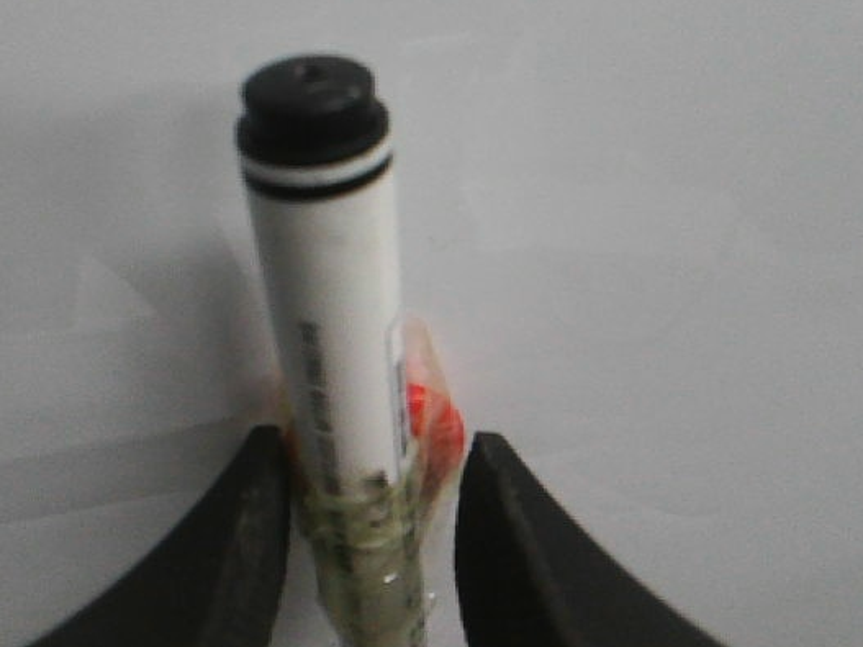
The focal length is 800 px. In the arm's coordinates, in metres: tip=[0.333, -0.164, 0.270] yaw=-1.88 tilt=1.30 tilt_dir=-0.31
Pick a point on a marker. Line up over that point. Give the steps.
Marker: at (333, 326)
Where the gripper would land: (377, 488)
Offset right in the picture ≈ -0.006 m
Offset up in the picture ≈ -0.007 m (as if seen from straight overhead; perspective puts the point's pixel above the landing spot)
Picture right, in the arm's axes = (cos(yaw), sin(yaw)) = (cos(-1.88), sin(-1.88)) = (-0.304, -0.953)
Picture up, in the arm's axes = (-sin(yaw), cos(yaw)) = (0.953, -0.304)
Move = offset right × picture right + offset up × picture up = -0.006 × (-0.304, -0.953) + (-0.007) × (0.953, -0.304) = (-0.005, 0.008) m
Target = tip + move = (0.333, -0.164) + (-0.005, 0.008) = (0.328, -0.156) m
Distance to move = √((-0.005)² + 0.008²) = 0.009 m
Lined up to begin with (within 0.02 m)? 0.009 < 0.02, so yes
